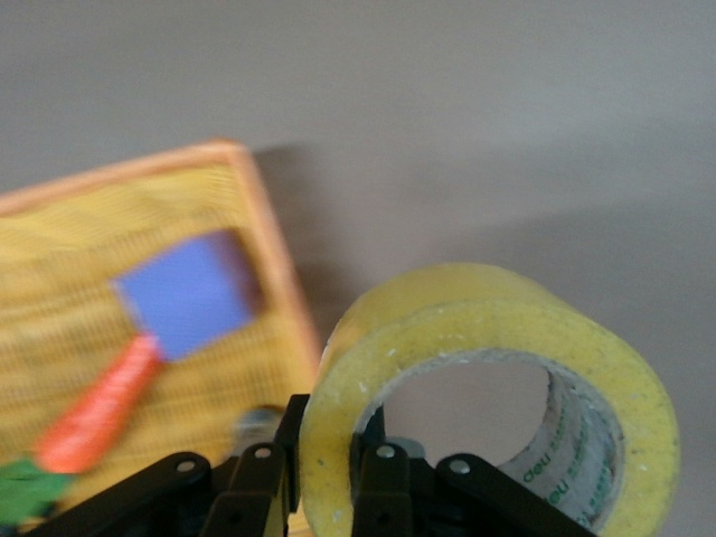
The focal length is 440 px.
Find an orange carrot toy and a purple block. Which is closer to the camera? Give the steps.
Orange carrot toy: pixel (101, 407), depth ~ 30.7 cm
Purple block: pixel (184, 293), depth ~ 26.2 cm
Comparison: 26.2 < 30.7
Answer: purple block
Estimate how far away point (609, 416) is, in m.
0.12
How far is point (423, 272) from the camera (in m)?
0.15
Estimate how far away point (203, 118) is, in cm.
30.4
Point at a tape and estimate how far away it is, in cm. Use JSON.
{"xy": [492, 323], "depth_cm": 11.7}
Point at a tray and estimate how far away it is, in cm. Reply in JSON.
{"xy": [68, 256], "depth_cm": 31.8}
